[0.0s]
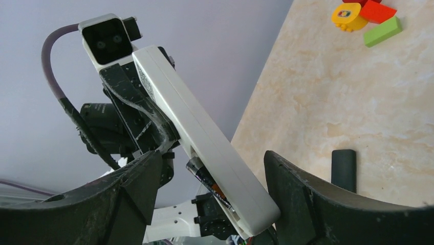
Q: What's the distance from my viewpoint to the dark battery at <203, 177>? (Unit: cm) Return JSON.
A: {"estimate_cm": 13.6}
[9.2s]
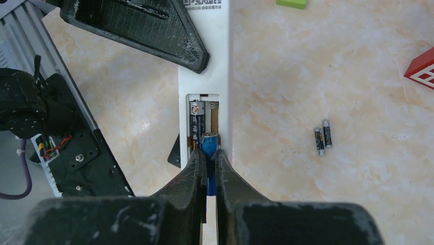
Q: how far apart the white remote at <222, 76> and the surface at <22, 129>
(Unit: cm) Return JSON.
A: {"estimate_cm": 34.2}
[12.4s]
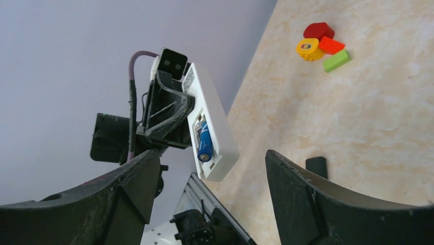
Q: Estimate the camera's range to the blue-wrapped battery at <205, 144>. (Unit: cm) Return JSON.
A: {"estimate_cm": 16.9}
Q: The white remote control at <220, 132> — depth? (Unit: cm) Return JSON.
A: {"estimate_cm": 17.2}
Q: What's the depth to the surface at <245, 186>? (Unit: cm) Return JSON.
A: {"estimate_cm": 56.2}
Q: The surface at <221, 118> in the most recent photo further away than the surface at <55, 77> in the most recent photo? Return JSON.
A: {"estimate": false}
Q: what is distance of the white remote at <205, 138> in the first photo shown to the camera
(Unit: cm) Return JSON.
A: {"estimate_cm": 13.0}
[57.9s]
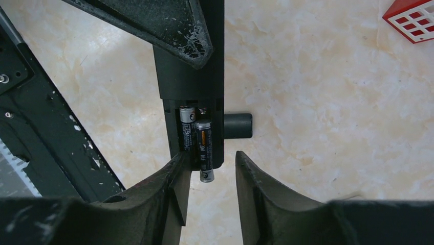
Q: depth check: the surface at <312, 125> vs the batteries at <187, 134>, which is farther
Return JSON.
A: {"estimate": "surface at <312, 125>"}
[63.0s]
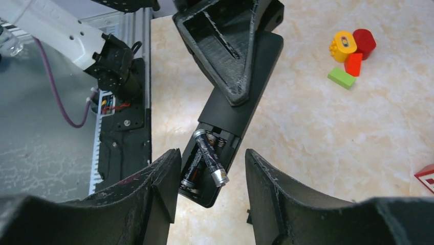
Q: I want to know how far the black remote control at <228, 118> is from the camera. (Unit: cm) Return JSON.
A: {"estimate_cm": 16.6}
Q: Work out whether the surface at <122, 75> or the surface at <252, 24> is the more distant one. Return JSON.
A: {"estimate": "surface at <122, 75>"}
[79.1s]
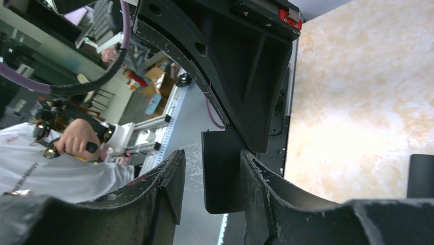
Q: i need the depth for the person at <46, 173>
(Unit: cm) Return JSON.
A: {"estimate_cm": 82.5}
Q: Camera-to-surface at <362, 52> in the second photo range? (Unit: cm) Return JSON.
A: {"estimate_cm": 35.8}
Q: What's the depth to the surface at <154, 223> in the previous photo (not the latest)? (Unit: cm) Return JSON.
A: {"estimate_cm": 8.4}
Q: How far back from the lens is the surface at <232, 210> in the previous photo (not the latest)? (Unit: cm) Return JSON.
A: {"estimate_cm": 39.8}
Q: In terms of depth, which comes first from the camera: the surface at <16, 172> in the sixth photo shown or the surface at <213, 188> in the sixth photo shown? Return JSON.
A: {"estimate": "surface at <213, 188> in the sixth photo shown"}
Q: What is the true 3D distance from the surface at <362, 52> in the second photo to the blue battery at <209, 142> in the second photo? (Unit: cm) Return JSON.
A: {"estimate_cm": 35.0}
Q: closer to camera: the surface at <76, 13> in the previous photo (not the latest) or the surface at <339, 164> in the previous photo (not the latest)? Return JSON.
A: {"estimate": "surface at <339, 164> in the previous photo (not the latest)"}
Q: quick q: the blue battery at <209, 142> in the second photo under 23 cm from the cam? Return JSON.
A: {"estimate": true}
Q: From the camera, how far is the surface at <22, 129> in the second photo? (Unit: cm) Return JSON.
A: {"estimate_cm": 32.1}
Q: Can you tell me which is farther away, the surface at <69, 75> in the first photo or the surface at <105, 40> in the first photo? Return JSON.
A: {"estimate": "surface at <69, 75> in the first photo"}
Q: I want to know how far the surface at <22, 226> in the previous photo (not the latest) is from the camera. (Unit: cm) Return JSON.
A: {"estimate_cm": 3.2}
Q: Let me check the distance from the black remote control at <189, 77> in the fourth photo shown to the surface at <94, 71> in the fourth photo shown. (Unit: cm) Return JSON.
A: {"estimate_cm": 27.7}
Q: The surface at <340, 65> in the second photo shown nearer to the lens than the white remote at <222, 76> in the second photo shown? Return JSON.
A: {"estimate": false}
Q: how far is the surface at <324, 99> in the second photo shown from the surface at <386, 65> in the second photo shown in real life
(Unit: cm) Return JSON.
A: {"estimate_cm": 11.0}
